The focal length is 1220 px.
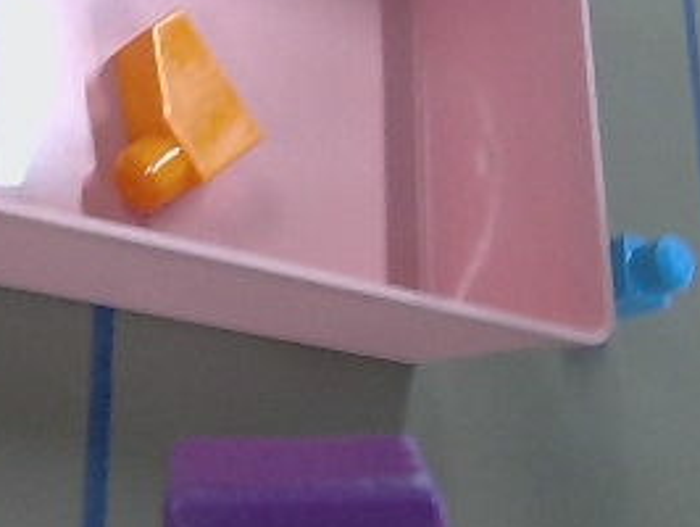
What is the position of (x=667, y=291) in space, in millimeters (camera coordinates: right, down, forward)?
(159, 13, 644)

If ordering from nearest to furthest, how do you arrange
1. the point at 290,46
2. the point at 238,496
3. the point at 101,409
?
the point at 238,496, the point at 101,409, the point at 290,46

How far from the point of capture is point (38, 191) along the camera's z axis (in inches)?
18.44

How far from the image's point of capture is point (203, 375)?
0.501 m

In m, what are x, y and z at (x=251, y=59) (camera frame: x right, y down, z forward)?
(-0.045, -0.094, 0.560)

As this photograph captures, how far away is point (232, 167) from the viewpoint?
53.8 cm

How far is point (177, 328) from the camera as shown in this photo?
1.631ft

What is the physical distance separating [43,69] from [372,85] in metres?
0.185

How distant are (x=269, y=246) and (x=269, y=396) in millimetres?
66

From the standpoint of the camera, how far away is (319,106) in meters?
0.582

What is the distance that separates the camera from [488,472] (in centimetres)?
60.1

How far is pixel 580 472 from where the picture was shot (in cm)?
64.7

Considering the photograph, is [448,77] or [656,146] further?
[656,146]

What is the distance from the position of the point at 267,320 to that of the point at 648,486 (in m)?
0.288

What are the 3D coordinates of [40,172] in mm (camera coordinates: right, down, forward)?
(-121, -35, 471)

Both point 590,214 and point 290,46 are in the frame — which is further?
point 290,46

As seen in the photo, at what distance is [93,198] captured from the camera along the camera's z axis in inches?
19.10

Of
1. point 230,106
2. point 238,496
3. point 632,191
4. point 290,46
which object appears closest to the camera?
point 238,496

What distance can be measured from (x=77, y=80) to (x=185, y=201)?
6.9 centimetres

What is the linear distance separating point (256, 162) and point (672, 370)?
301mm

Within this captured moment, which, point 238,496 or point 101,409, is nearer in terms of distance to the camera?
point 238,496

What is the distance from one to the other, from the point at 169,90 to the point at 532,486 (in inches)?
10.91

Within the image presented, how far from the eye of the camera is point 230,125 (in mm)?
495
